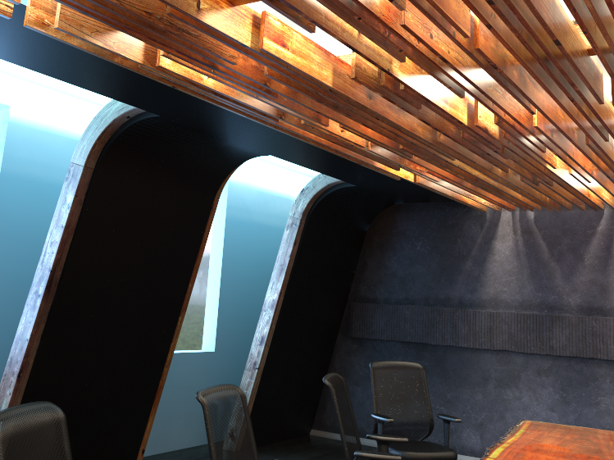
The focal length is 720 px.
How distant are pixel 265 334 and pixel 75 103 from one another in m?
3.43

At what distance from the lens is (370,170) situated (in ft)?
24.0

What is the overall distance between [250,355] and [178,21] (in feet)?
19.2

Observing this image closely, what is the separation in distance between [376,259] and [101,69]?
5998mm

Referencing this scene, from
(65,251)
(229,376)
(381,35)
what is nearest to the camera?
(381,35)

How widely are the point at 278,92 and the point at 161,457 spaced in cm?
521

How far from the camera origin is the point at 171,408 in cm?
840

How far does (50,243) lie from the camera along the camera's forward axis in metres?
5.80

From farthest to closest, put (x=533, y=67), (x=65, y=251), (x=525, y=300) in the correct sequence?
(x=525, y=300) > (x=65, y=251) > (x=533, y=67)

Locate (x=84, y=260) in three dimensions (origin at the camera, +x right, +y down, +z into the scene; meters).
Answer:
(-1.83, 0.24, 5.96)

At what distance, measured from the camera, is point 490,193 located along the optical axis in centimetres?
748

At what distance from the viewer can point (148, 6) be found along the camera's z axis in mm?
3185

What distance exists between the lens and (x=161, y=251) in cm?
668

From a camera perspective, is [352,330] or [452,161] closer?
[452,161]

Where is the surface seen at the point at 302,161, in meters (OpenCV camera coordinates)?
(-0.05, -0.67, 6.99)

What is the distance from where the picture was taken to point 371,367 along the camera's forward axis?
21.9ft

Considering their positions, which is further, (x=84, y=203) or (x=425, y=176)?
(x=425, y=176)

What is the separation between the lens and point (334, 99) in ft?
14.4

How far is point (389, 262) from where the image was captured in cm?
967

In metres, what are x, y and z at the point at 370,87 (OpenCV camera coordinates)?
(0.36, -0.81, 4.04)

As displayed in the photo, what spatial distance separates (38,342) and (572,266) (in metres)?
5.83

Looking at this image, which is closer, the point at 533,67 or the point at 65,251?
the point at 533,67

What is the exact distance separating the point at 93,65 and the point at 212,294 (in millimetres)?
5186
